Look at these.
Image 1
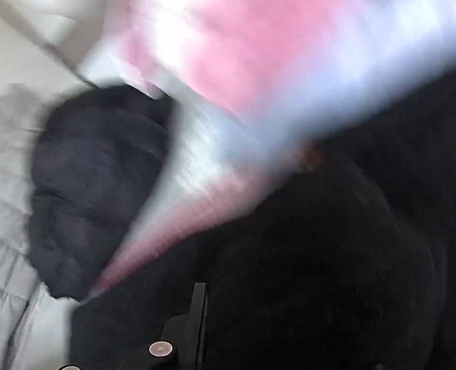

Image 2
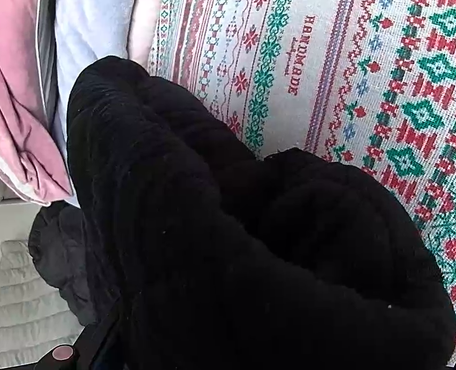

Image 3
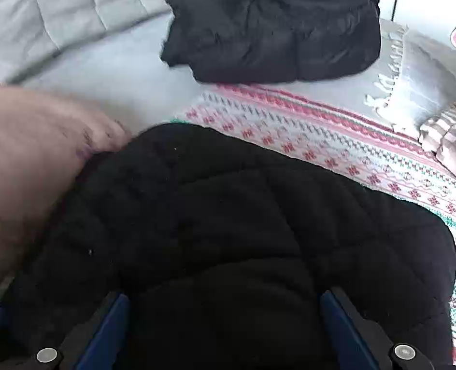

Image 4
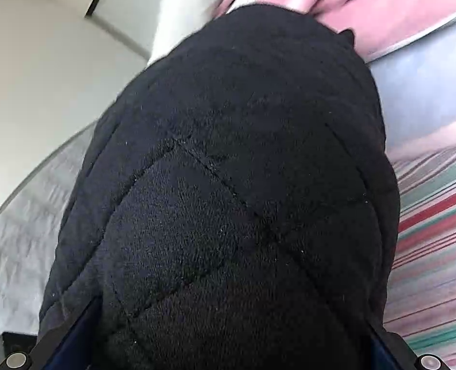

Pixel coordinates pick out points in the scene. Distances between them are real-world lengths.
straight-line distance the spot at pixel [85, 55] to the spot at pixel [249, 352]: 209 centimetres
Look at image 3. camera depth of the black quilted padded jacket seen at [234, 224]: 15 centimetres
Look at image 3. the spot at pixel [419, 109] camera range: 39 centimetres
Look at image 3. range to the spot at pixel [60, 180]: 21 centimetres
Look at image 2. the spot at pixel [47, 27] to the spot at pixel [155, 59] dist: 16 centimetres
